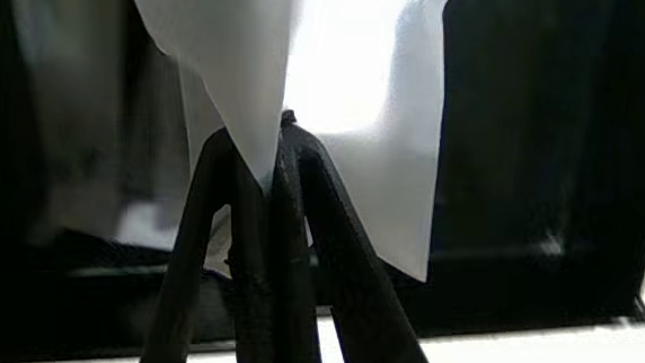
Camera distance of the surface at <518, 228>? 266 millimetres.
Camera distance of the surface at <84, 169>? 224 millimetres.
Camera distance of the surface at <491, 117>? 254 millimetres.
